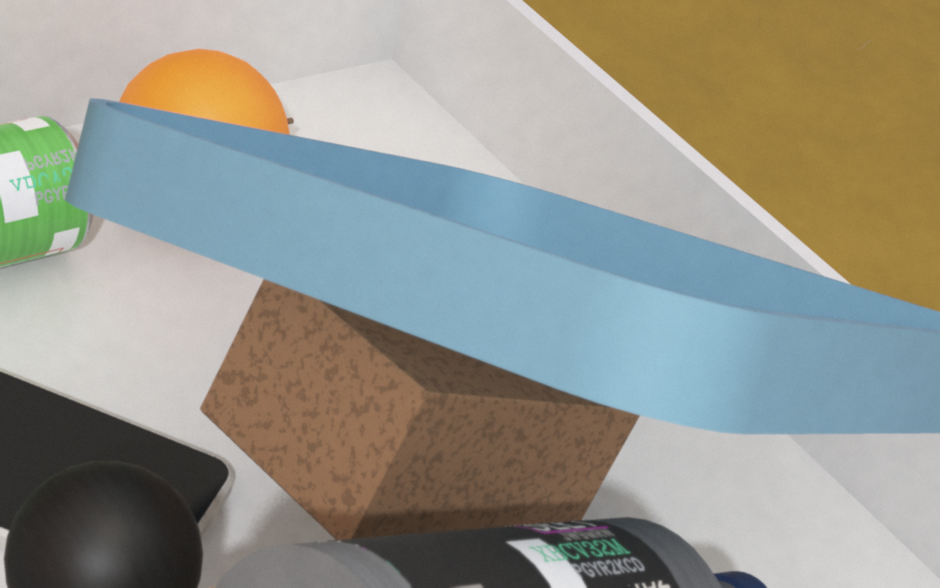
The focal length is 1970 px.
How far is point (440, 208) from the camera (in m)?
0.768
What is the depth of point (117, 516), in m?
0.550
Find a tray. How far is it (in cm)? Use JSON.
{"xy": [519, 283], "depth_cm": 49.4}
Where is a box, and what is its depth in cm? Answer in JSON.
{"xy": [403, 425], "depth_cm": 54.9}
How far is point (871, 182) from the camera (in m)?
0.955
